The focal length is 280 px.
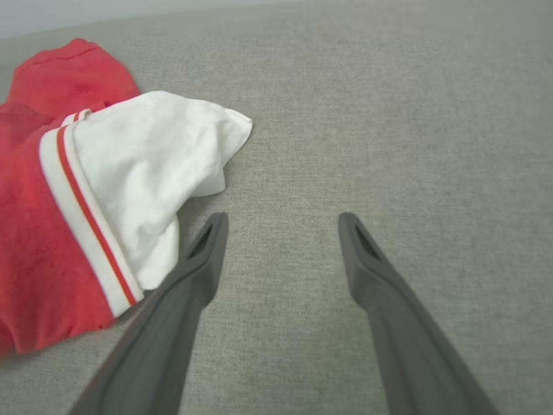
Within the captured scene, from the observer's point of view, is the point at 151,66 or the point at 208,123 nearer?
the point at 208,123

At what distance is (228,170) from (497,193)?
0.168m

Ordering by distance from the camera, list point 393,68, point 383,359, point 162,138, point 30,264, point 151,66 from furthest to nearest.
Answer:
point 151,66 → point 393,68 → point 162,138 → point 30,264 → point 383,359

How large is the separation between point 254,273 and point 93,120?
13.4 cm

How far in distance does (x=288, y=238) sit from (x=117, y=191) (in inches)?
3.86

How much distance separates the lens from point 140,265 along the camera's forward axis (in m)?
0.155

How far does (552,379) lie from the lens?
0.125 metres

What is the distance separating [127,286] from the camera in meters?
0.148

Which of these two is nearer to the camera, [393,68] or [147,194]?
[147,194]

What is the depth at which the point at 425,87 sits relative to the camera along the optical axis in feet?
0.692

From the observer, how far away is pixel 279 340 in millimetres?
145

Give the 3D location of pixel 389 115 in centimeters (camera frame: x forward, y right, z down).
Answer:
(20.0, 8.1, -6.6)

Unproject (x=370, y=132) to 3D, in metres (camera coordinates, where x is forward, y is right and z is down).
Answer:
(0.193, 0.065, -0.052)

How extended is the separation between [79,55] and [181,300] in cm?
29.0

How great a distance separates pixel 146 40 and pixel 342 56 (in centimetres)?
20.9

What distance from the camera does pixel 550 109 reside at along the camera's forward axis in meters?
0.192

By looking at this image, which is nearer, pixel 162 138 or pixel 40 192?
pixel 40 192

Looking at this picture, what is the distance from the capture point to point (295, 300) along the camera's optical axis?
0.151 meters

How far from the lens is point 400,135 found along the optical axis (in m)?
0.191

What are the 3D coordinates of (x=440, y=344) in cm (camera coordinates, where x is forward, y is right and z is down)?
(6.1, 3.6, 3.0)

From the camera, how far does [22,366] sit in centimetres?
15.5

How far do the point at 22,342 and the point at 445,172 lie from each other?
0.834 feet

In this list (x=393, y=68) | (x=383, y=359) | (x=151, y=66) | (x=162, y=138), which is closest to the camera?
(x=383, y=359)
